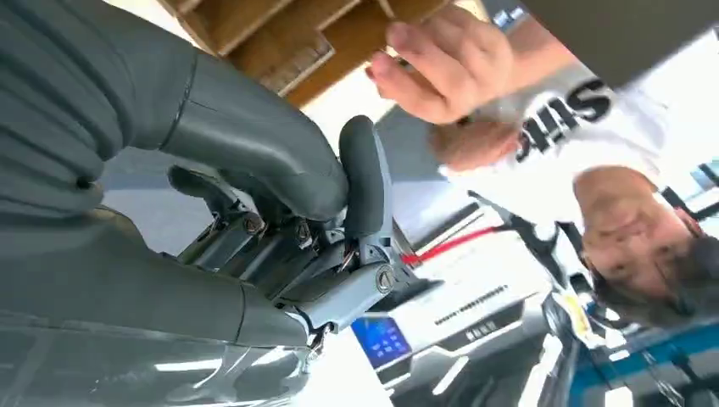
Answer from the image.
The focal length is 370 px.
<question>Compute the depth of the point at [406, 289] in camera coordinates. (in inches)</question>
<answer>55.5</answer>
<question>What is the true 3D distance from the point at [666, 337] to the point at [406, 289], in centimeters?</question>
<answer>351.0</answer>
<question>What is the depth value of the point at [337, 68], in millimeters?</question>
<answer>242</answer>
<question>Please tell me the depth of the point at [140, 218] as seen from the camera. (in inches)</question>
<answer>75.8</answer>
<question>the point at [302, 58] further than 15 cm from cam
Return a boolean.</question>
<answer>True</answer>
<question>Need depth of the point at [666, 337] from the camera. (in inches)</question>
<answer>135.0</answer>
